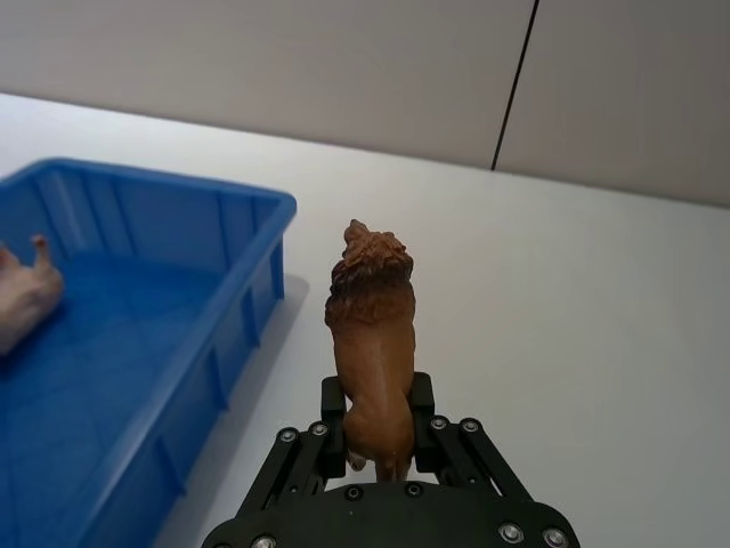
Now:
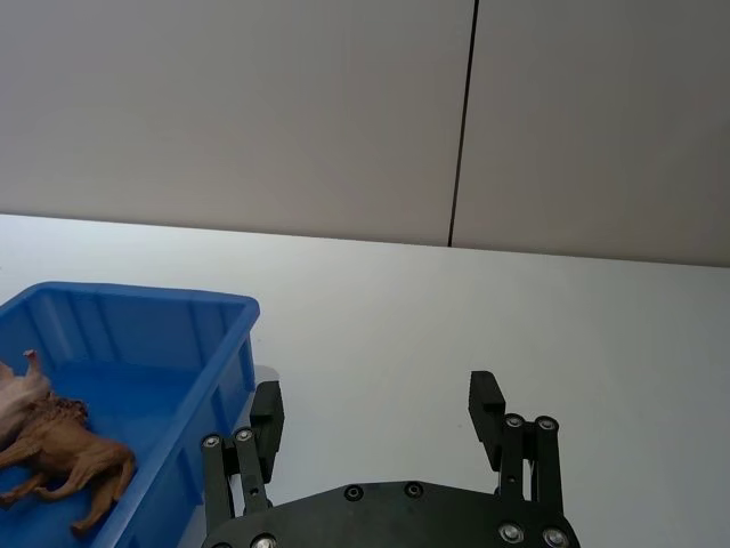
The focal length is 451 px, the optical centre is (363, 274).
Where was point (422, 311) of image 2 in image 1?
[466, 234]
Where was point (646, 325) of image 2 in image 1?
[712, 273]
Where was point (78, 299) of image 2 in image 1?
[92, 180]
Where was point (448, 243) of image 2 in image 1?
[492, 165]
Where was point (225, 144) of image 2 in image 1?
[257, 28]
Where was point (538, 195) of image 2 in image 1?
[605, 120]
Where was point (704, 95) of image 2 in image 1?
out of view
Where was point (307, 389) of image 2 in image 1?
hidden
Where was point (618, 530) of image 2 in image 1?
[680, 482]
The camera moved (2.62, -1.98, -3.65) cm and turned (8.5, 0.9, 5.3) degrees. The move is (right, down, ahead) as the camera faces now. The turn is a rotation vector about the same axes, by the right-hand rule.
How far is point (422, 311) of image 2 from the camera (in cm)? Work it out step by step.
In image 1: (466, 234)
Lens distortion: small
Without the rotation = (466, 234) rotated by (-8.5, -0.9, -5.3) degrees = (457, 292)
Disparity in x = 457 − 422 = 35 px
Pixels from centre = 457 − 363 = 94 px
Depth = (focal length × move right − pixels from centre × move ahead) / disparity = (451 × 2.62 − 94 × (-3.65)) / 35 = (1181.62 − (-343.1)) / 35 = 1524.72 / 35 = 43.6 cm
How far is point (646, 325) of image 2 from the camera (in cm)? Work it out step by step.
In image 1: (712, 273)
Lens distortion: small
Without the rotation = (712, 273) rotated by (-8.5, -0.9, -5.3) degrees = (704, 308)
Disparity in x = 704 − 646 = 58 px
Pixels from centre = 704 − 363 = 341 px
Depth = (focal length × move right − pixels from centre × move ahead) / disparity = (451 × 2.62 − 341 × (-3.65)) / 58 = (1181.62 − (-1244.65)) / 58 = 2426.27 / 58 = 41.8 cm
